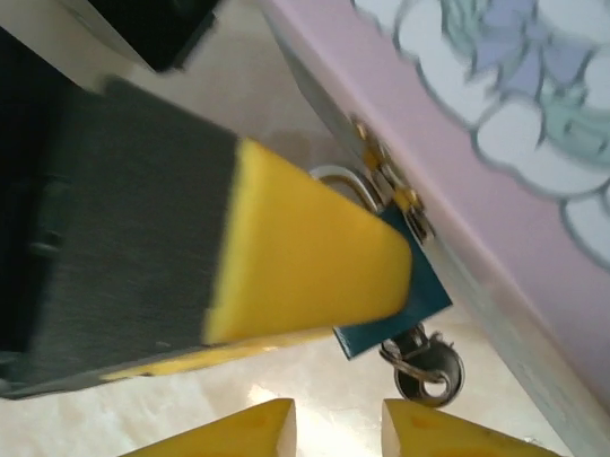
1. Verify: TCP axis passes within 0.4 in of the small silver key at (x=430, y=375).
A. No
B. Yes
A. No
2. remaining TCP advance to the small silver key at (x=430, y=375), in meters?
0.008 m
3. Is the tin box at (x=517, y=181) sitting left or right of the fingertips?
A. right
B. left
A. right
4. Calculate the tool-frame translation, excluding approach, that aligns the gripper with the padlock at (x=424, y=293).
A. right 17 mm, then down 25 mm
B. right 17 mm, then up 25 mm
B. right 17 mm, then up 25 mm
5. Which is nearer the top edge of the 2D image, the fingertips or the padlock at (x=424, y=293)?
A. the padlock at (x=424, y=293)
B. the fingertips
A. the padlock at (x=424, y=293)
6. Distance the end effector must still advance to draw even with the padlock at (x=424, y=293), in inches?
0.4 in
